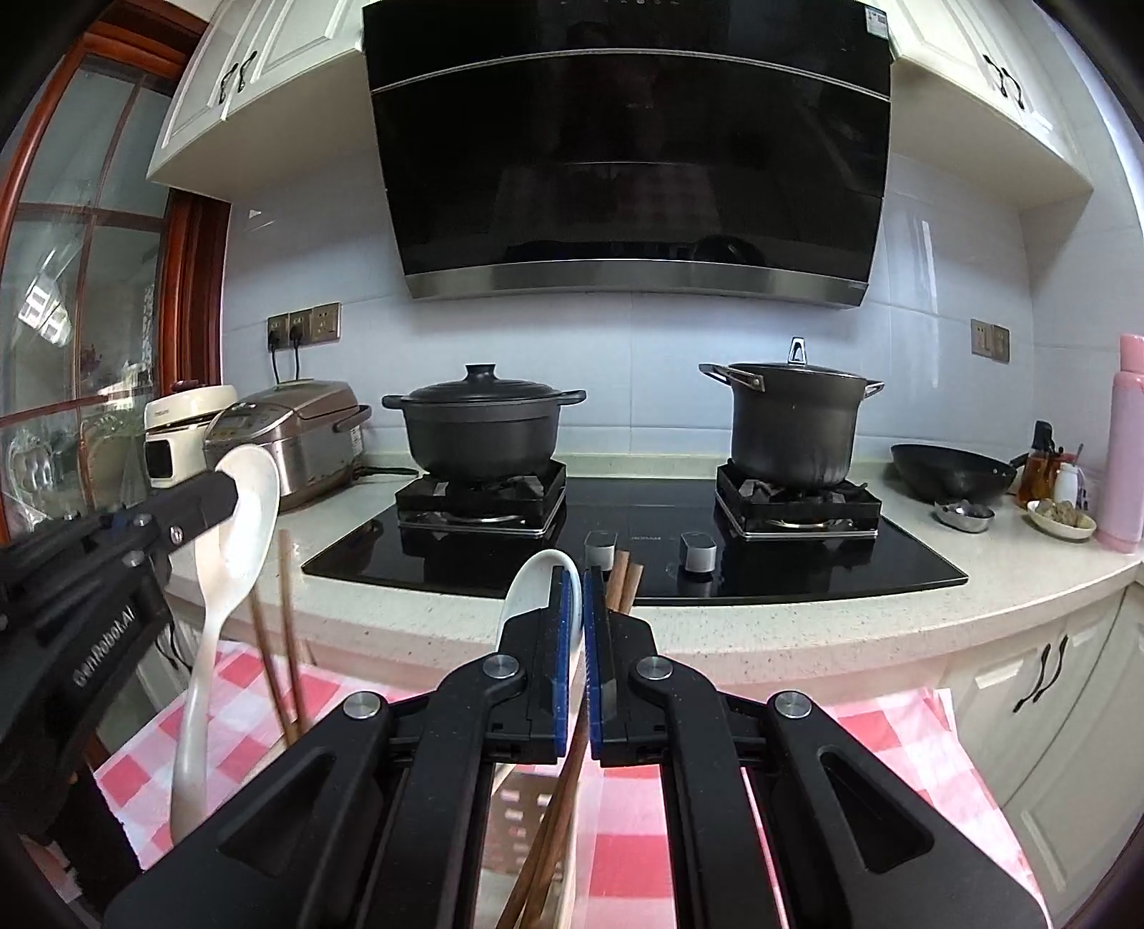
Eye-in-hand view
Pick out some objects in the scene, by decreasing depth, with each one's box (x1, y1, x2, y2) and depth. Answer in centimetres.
1. silver rice cooker: [204, 379, 372, 511]; 67.0 cm
2. black pot with lid: [382, 364, 586, 484]; 54.5 cm
3. black gas stove: [302, 462, 967, 605]; 53.4 cm
4. black pot with lid: [699, 337, 885, 490]; 51.2 cm

